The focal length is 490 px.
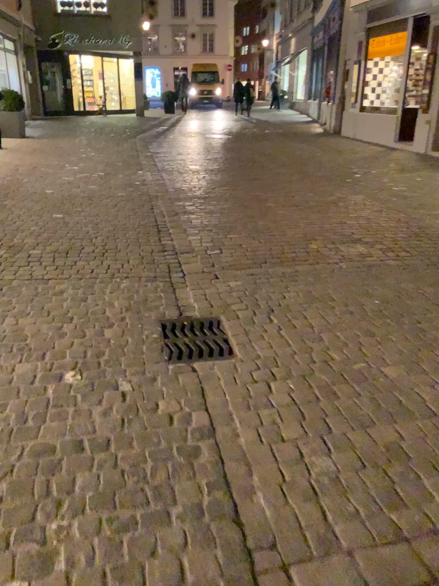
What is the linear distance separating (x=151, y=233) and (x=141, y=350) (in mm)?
2134

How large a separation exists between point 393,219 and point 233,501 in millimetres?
4018

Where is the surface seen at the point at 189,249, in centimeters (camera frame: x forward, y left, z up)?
(412, 24, 31)

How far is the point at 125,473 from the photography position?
67.6 inches

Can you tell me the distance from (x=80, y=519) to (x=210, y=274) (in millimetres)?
2266

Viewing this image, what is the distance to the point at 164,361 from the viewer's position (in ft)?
8.07

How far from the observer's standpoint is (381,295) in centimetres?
324

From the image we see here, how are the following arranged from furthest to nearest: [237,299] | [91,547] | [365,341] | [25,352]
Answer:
1. [237,299]
2. [365,341]
3. [25,352]
4. [91,547]

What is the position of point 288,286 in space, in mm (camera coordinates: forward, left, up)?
(3400, -487, 3)

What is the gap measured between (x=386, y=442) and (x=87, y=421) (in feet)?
3.91

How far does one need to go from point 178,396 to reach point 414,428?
997 millimetres

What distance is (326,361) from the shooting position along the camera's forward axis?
2.46 metres

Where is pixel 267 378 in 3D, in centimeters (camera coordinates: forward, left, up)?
(233, -24, -44)

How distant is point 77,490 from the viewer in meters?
1.63

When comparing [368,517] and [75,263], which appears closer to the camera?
[368,517]

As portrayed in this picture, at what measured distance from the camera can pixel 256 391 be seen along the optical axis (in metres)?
2.22

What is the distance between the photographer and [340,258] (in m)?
3.93

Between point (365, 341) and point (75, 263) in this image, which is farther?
point (75, 263)

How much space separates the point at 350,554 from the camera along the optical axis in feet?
4.76

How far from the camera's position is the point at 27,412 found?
201 cm

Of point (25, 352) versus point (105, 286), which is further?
point (105, 286)

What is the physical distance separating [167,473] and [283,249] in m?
2.70

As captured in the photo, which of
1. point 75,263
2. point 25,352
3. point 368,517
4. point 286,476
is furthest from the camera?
point 75,263
